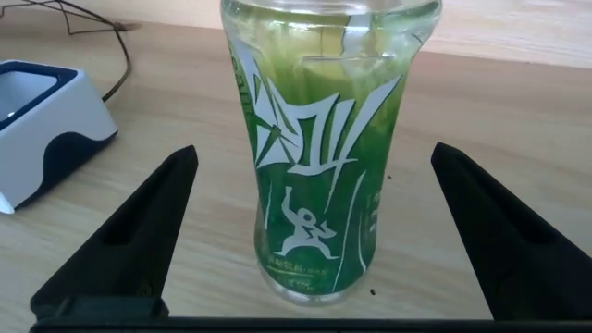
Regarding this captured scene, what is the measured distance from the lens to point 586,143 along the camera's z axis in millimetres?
284

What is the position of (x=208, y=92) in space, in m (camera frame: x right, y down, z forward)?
(-0.106, -0.092, 0.380)

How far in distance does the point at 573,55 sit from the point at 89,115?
0.565 m

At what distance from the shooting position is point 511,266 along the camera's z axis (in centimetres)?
7.9

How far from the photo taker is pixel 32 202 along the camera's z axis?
0.254 meters

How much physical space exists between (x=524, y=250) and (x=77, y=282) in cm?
10.6

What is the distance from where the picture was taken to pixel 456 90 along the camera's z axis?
1.184 feet

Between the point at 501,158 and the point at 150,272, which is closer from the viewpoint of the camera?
the point at 150,272

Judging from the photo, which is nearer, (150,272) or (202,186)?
(150,272)

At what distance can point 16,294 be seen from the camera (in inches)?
7.70

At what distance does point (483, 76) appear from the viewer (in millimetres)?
384

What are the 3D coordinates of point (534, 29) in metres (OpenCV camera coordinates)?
(0.306, -0.173, 0.384)

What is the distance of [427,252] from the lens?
0.207 metres

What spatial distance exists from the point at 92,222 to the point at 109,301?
212mm

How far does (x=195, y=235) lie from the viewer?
22.3 cm

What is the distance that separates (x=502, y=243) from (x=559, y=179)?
23.6 centimetres

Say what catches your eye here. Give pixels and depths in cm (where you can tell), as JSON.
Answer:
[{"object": "green bottle", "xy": [318, 158]}, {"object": "scanner", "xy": [42, 125], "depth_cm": 23.6}]

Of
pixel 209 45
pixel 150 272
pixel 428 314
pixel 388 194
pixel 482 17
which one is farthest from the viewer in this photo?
pixel 209 45
